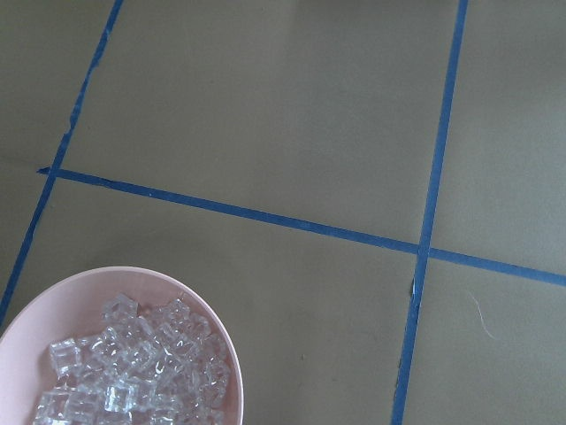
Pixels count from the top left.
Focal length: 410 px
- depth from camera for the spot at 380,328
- 39.4 centimeters
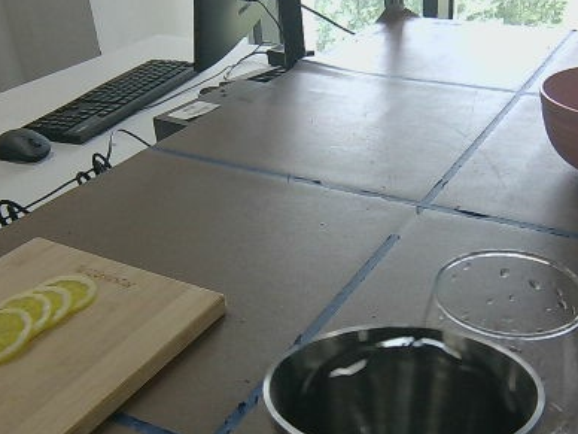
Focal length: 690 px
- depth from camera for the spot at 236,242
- 71.8 centimeters
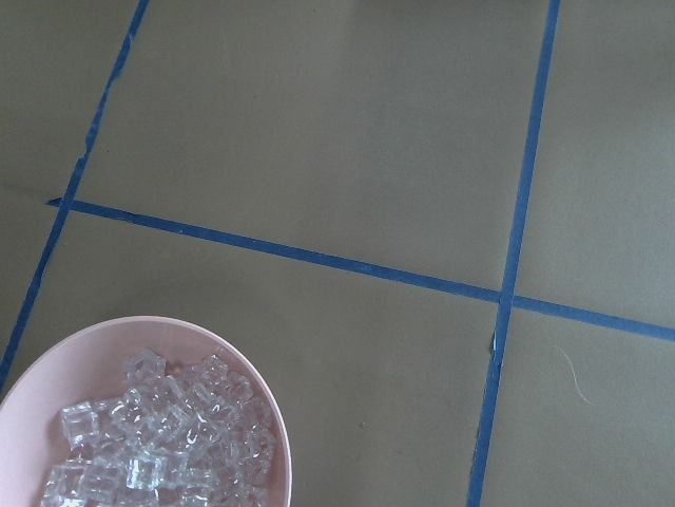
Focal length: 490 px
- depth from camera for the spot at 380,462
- 38.5 centimeters
